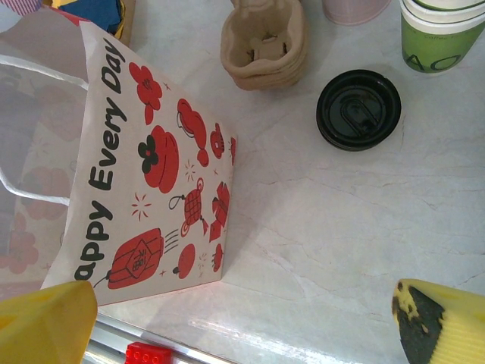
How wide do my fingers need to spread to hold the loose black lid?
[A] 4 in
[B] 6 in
[A] 4 in
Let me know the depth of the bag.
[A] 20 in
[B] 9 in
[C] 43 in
[B] 9 in
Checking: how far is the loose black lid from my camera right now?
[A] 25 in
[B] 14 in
[B] 14 in
